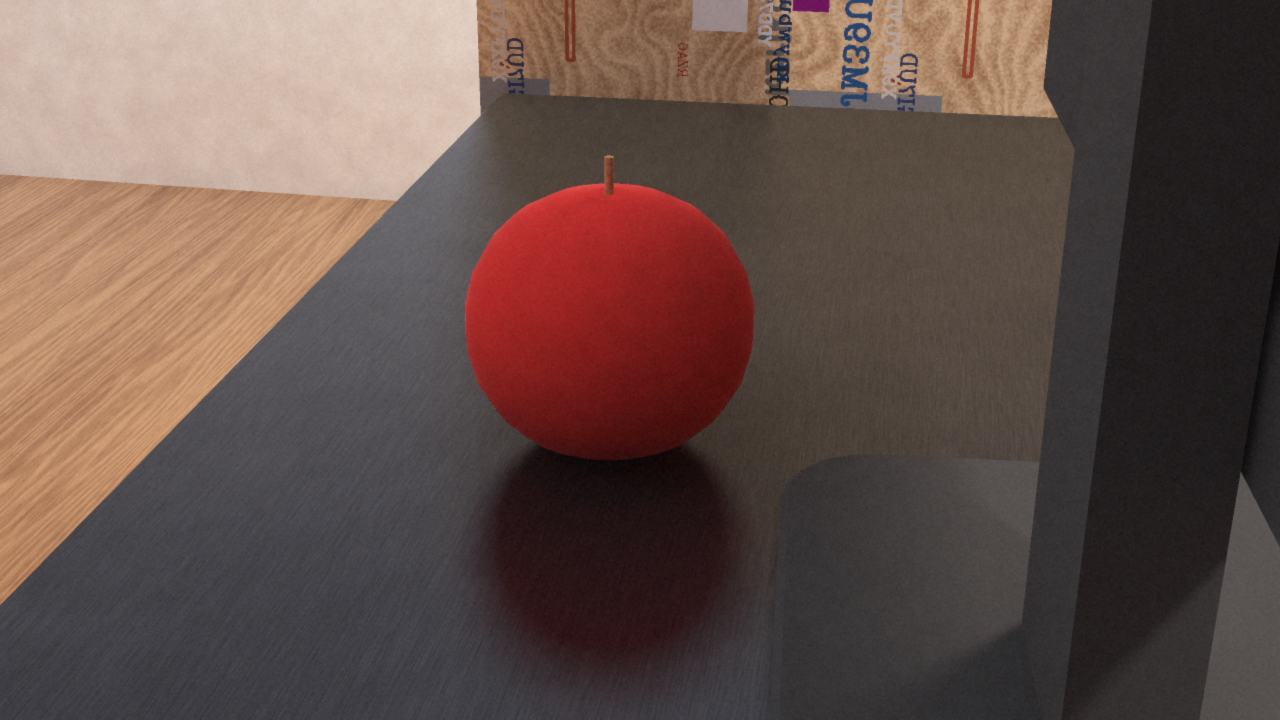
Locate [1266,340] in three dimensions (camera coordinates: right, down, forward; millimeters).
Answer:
(106, -3, 277)

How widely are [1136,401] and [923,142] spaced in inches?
19.35

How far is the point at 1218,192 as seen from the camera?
0.870ft

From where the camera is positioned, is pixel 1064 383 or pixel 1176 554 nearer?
pixel 1176 554

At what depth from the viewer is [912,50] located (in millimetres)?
799

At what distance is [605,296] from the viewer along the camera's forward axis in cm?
41.5

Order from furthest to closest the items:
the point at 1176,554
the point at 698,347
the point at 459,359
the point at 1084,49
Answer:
the point at 459,359
the point at 1084,49
the point at 698,347
the point at 1176,554

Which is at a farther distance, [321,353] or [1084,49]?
[321,353]

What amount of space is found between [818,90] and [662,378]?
1.396 feet

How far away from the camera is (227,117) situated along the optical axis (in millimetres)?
3440

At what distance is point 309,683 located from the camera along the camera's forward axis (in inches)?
14.08

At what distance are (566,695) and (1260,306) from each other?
0.166m

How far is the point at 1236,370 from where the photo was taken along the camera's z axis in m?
0.277

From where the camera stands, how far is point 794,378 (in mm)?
510

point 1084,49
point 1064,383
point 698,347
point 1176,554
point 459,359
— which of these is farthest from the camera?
point 459,359

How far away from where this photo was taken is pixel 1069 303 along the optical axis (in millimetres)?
319

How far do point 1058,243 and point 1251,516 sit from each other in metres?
0.236

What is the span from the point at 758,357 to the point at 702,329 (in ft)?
0.343

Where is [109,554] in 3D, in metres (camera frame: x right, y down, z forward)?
(-0.132, 0.048, 0.408)

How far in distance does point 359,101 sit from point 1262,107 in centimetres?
321.8

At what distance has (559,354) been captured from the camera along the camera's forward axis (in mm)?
417

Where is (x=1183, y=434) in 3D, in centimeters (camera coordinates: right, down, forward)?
(9.4, 1.3, 28.2)
